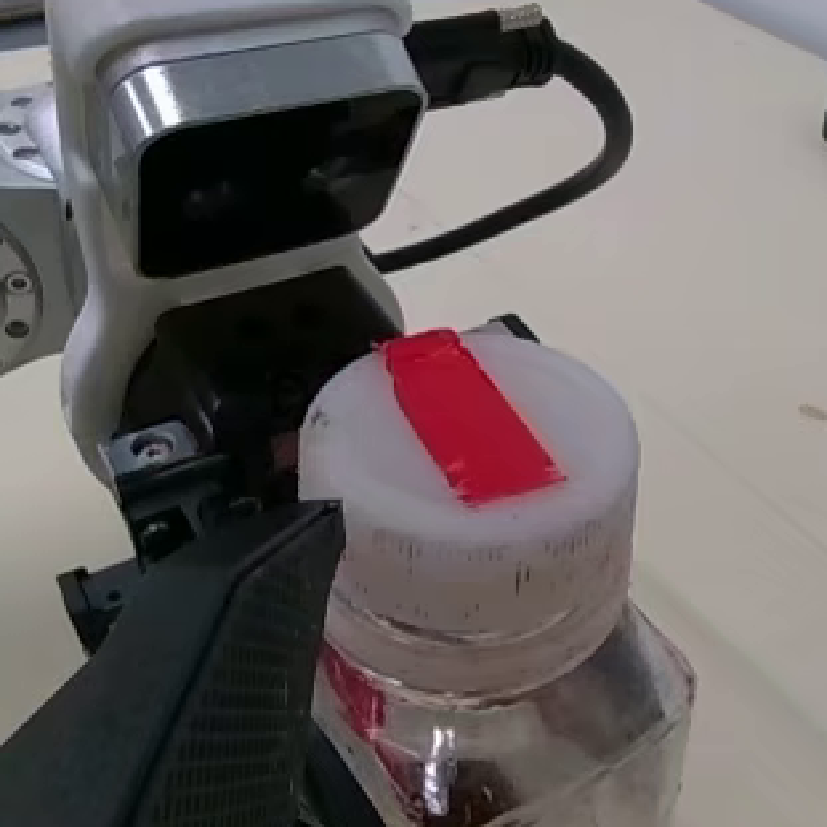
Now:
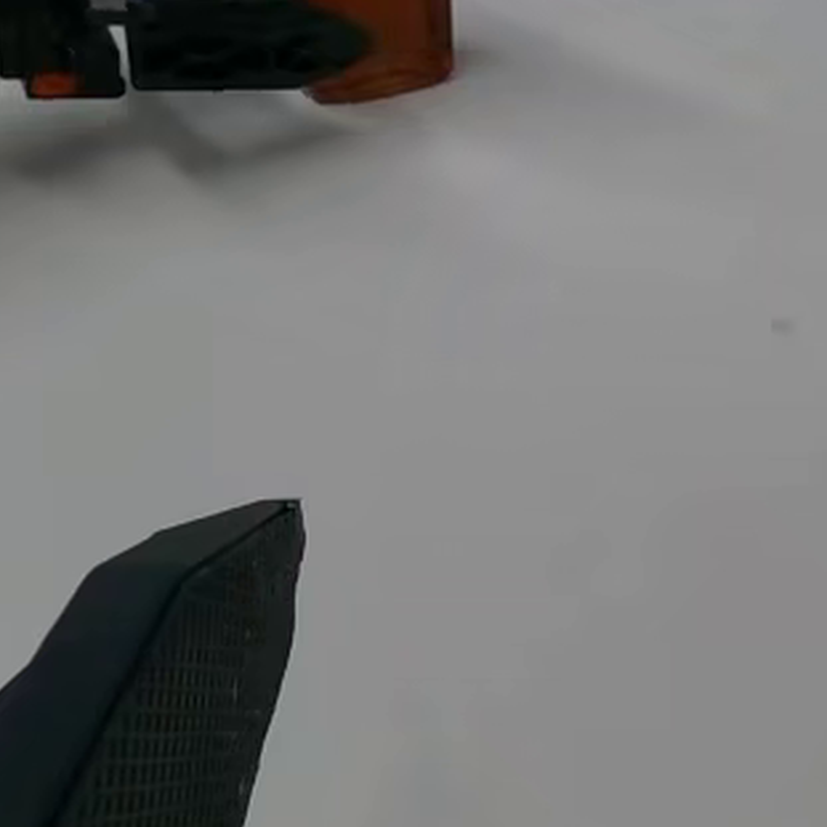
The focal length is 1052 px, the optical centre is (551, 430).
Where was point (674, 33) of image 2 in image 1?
[619, 304]
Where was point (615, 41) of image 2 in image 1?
[570, 305]
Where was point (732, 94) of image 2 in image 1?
[654, 367]
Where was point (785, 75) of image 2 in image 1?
[701, 356]
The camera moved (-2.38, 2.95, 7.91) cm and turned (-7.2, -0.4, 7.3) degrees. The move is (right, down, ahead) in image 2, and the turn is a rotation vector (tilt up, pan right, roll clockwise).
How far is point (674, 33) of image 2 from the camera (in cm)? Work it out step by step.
Same point in image 1: (619, 304)
Lens distortion: small
Corrected for the turn = (619, 304) rotated by (7.2, 0.4, -7.3) degrees = (603, 159)
Shift in y = 159 - 33 = 126 px
Pixels from centre = 159 - 430 = -271 px
Depth = (focal length * move down - pixels from centre * move ahead) / shift = (1052 * 2.95 - (-271) * 7.91) / 126 = (3103.4 - (-2143.61)) / 126 = 5247.01 / 126 = 41.6 cm
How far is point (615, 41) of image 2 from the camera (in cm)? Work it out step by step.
Same point in image 1: (570, 305)
Lens distortion: small
Corrected for the turn = (570, 305) rotated by (7.2, 0.4, -7.3) degrees = (553, 167)
Shift in y = 167 - 41 = 126 px
Pixels from centre = 167 - 430 = -263 px
Depth = (focal length * move down - pixels from centre * move ahead) / shift = (1052 * 2.95 - (-263) * 7.91) / 126 = (3103.4 - (-2080.33)) / 126 = 5183.73 / 126 = 41.1 cm
